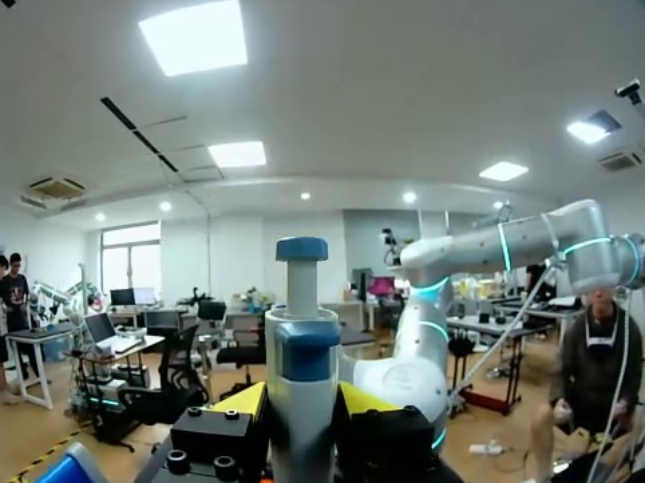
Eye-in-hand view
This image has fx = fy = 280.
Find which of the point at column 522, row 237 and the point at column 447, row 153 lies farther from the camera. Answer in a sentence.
Comparing the point at column 447, row 153 and the point at column 522, row 237, the more distant object is the point at column 447, row 153.
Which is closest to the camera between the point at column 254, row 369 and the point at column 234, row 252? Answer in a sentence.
Of the point at column 254, row 369 and the point at column 234, row 252, the camera is closer to the point at column 254, row 369.
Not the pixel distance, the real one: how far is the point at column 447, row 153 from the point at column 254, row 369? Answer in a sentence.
The point at column 447, row 153 and the point at column 254, row 369 are 12.1 ft apart.
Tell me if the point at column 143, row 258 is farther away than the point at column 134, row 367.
Yep
